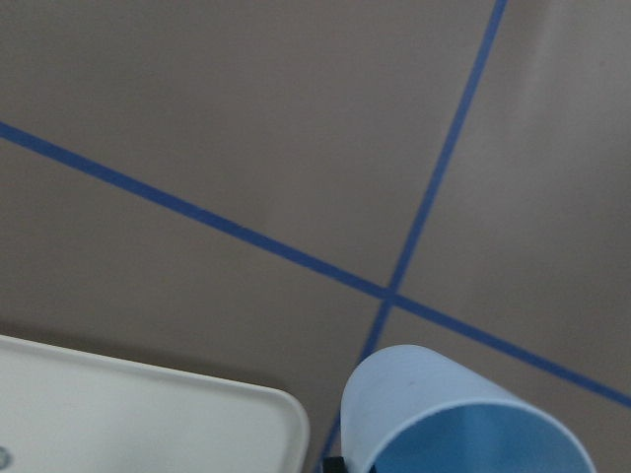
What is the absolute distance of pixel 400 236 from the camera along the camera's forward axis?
0.369 m

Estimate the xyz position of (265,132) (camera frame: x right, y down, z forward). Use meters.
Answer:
(-0.038, -0.081, 0.350)

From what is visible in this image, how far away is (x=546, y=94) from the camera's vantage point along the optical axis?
1.351 feet

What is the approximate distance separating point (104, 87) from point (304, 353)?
241 millimetres

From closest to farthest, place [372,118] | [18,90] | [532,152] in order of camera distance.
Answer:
[18,90], [372,118], [532,152]

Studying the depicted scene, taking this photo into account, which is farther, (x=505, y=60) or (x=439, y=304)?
(x=505, y=60)

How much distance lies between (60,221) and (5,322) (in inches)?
2.94

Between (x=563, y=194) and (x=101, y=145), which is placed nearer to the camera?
(x=101, y=145)

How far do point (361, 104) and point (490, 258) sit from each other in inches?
6.61

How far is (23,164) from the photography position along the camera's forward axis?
1.015ft

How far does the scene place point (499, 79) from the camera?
0.401 meters

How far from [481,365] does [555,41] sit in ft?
0.981

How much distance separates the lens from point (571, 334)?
401mm

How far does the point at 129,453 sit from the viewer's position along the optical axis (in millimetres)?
312

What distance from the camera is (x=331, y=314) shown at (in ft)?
1.155

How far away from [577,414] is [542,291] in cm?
11.2

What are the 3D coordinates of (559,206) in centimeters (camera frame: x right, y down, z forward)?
(21.6, -2.9, 40.7)

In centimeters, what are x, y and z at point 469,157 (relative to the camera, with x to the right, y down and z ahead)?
(13.1, -7.0, 38.9)

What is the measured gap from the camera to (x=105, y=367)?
31.1 cm

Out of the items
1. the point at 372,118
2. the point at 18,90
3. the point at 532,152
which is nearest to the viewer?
the point at 18,90

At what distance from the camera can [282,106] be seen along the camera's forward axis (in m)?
0.354

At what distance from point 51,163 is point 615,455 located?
518 millimetres

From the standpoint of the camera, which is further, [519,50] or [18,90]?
[519,50]
